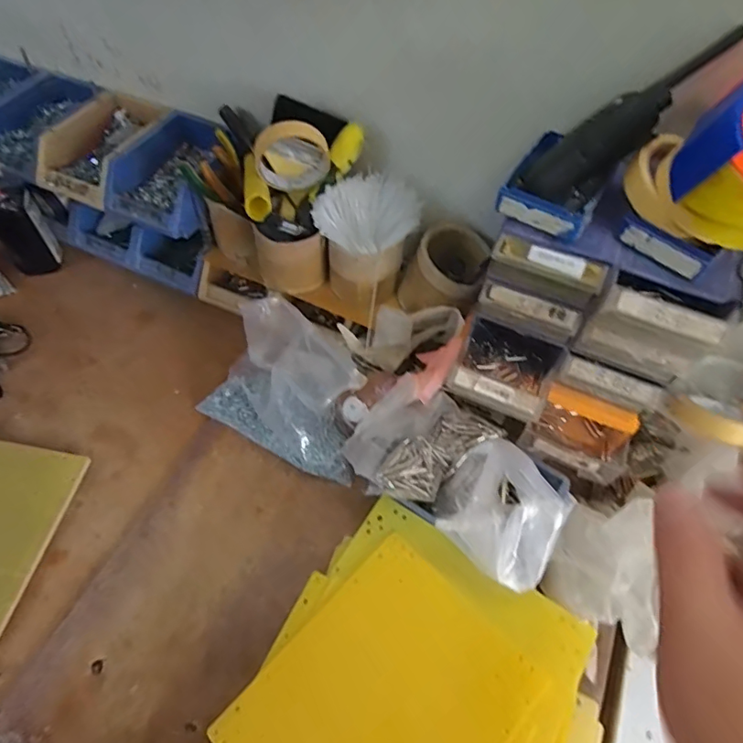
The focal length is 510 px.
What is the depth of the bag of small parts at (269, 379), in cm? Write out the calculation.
Opposite edges: (204, 399), (351, 483)
Actual size ≈ 21.3 cm
Apparent size = √((351 - 204)² + (483 - 399)²) = 169 px
Depth = focal length × actual size / apparent size = 510 × 21.3 / 169 = 64.3 cm
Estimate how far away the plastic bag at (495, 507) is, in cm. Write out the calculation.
Opposite edges: (447, 480), (551, 555)
Actual size ≈ 12.9 cm
Apparent size = √((551 - 447)² + (555 - 480)²) = 128 px
Depth = focal length × actual size / apparent size = 510 × 12.9 / 128 = 51.4 cm
